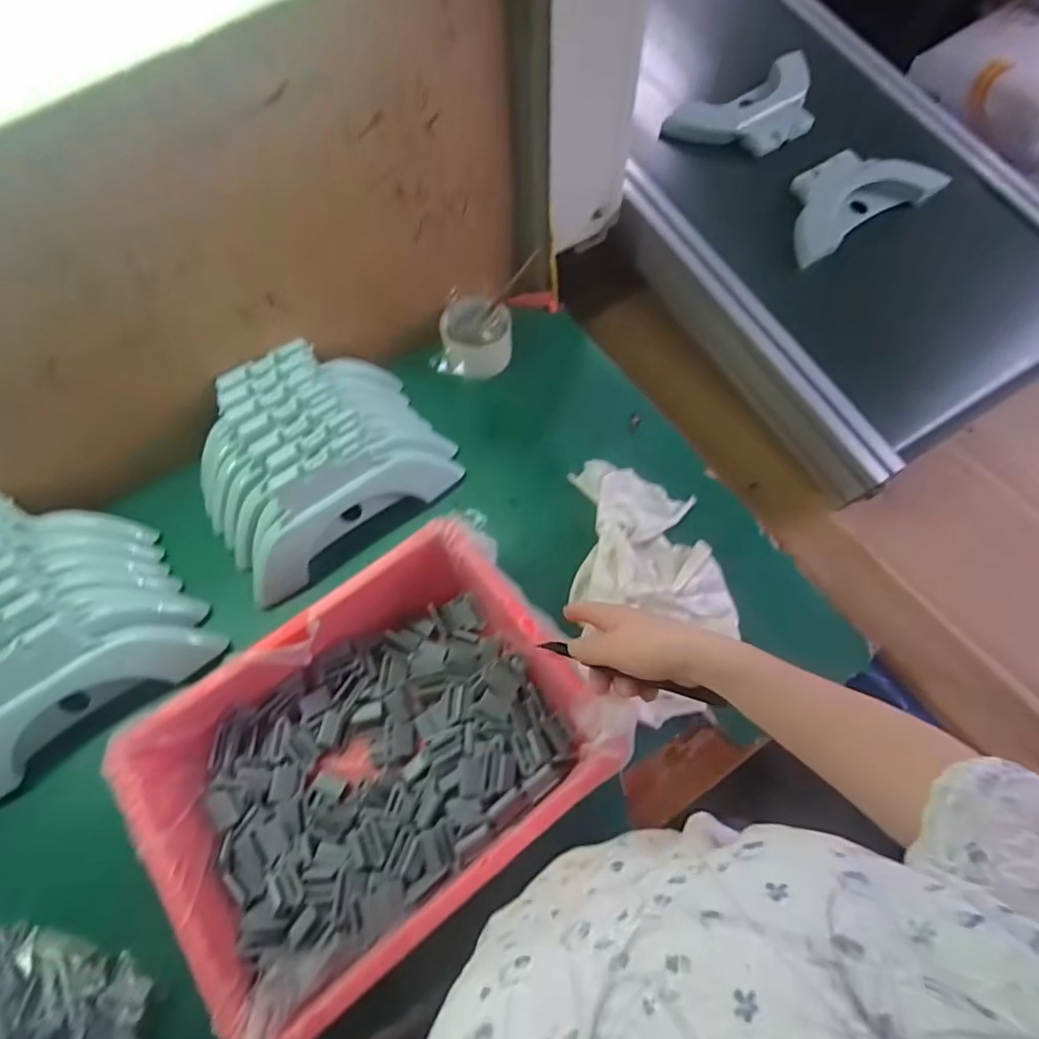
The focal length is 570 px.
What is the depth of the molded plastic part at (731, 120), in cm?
76.4
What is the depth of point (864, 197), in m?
0.71
